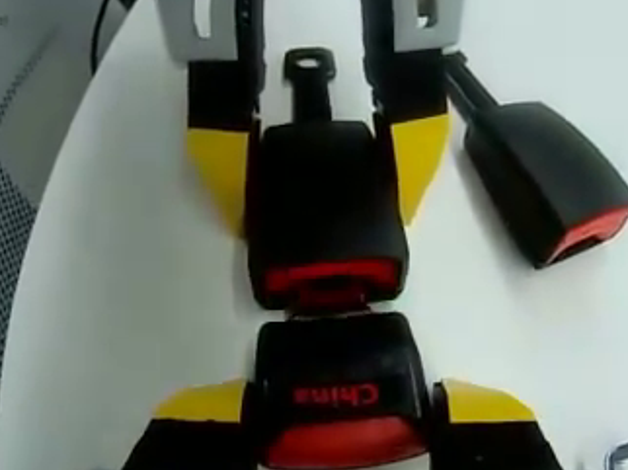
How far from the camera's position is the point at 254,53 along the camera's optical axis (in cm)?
11.8

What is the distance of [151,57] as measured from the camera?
24.5cm

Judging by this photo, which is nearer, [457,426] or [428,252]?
[457,426]

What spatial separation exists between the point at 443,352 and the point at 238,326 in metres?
0.075

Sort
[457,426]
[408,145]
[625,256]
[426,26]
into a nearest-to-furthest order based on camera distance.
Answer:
[457,426]
[426,26]
[408,145]
[625,256]

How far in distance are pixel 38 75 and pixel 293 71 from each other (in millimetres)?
211

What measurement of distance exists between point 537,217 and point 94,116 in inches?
9.31

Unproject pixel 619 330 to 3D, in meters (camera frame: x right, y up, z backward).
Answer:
(0.132, -0.044, -0.141)

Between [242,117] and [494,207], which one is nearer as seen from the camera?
[242,117]

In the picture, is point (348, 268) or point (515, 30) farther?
point (515, 30)

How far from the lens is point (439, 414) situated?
3.74 inches

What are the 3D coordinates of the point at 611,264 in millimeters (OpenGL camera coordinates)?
(139, -16, -158)

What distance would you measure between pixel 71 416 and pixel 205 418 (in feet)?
0.263

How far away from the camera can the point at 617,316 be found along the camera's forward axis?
5.66 inches

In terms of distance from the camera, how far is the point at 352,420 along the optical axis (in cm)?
10.5

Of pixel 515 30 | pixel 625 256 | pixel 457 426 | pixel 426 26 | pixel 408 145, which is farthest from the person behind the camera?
pixel 515 30

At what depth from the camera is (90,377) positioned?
0.442 ft

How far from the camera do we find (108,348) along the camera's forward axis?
141mm

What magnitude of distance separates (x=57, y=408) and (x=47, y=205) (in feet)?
0.337

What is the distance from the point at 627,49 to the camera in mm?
258

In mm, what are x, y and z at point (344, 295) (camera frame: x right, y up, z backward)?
(10, -20, -135)

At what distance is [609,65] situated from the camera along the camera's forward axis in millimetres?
244

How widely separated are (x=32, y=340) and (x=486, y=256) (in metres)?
0.195
